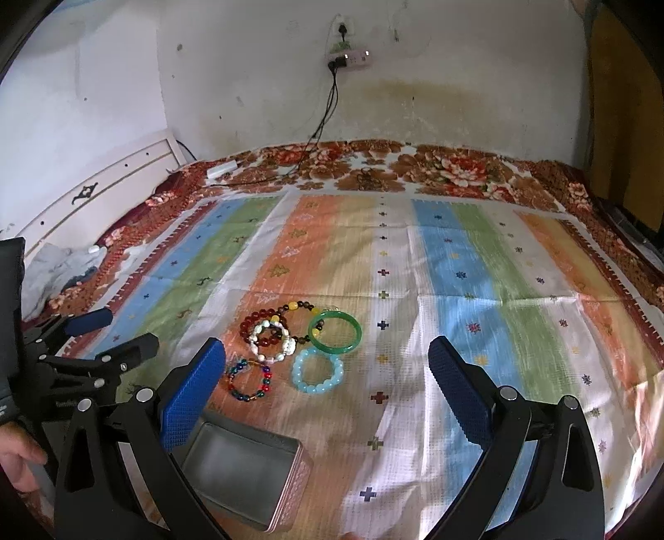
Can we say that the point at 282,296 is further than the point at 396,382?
Yes

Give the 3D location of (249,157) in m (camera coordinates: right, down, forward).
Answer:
(-0.370, -0.520, 1.034)

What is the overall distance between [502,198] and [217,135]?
1264 mm

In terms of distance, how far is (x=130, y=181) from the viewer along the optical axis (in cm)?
82.5

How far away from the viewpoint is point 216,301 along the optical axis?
0.41m

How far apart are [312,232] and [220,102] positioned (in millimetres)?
926

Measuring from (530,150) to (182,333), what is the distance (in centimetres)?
135.5

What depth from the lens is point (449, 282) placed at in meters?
0.40

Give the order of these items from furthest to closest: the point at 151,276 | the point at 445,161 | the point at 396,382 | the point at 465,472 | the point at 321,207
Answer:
the point at 445,161 > the point at 321,207 > the point at 151,276 > the point at 396,382 > the point at 465,472

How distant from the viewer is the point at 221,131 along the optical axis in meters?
1.02

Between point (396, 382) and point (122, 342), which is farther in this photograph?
point (122, 342)

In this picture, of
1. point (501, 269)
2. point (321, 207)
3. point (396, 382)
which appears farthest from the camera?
point (321, 207)

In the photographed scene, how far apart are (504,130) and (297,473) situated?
1234 mm

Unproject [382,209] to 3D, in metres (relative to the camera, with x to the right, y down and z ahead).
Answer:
(0.133, -0.164, 0.641)

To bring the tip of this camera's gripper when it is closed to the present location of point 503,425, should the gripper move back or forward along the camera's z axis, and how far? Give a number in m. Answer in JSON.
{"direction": "back", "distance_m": 0.078}

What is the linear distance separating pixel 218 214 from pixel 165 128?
0.89 metres

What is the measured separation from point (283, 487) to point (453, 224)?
61.2 centimetres

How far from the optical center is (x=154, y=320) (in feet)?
1.24

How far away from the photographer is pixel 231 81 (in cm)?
85.4

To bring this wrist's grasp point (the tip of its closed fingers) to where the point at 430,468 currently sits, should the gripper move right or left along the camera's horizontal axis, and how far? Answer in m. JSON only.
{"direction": "right", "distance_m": 0.101}

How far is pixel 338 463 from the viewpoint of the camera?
0.675 feet

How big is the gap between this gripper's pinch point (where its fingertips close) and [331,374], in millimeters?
193

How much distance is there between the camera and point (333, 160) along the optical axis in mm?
935

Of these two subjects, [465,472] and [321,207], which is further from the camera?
[321,207]

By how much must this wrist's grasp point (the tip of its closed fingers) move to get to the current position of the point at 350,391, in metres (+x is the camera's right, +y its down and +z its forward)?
(0.022, 0.104, 0.149)

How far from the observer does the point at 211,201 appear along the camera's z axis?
79.9 centimetres

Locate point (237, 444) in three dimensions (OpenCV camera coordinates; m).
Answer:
(-0.104, 0.192, 0.224)
